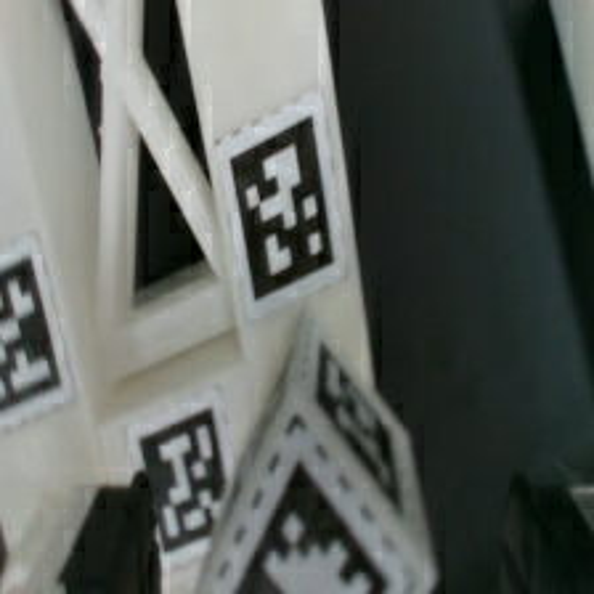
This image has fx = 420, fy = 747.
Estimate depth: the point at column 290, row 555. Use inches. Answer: In camera coordinates, the point at column 290, row 555 has a depth of 3.0 inches.
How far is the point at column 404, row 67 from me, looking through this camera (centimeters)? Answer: The depth of the point at column 404, row 67 is 18.9 centimeters.
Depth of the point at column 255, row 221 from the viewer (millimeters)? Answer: The camera sees the point at column 255, row 221 at a depth of 103 millimeters.
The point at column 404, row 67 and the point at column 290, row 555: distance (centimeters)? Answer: Measured in 3D, the distance from the point at column 404, row 67 to the point at column 290, row 555 is 14.9 centimeters.
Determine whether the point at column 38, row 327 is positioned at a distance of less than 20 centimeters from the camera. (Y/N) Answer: Y
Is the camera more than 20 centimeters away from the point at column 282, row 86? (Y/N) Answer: N
